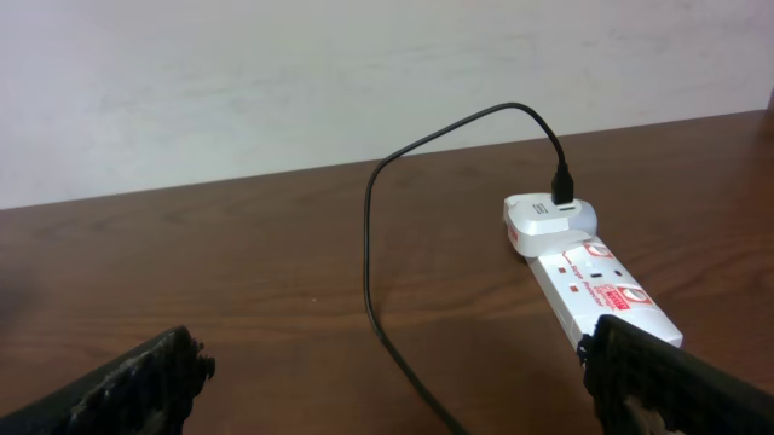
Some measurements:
Q1. How far apart are the fingertips and the charger seen at <369, 255>? Tell me briefly.
A1. Estimated at 31.1 centimeters.

Q2. After a 33 centimeters push forward along its pointing axis, is the end effector still shy of the socket seen at <605, 284>?
A2. No.

Q3. Where does the socket seen at <605, 284> sit laterally compared with the fingertips? Tell me briefly.
A3. That's 16.3 centimeters to the right.

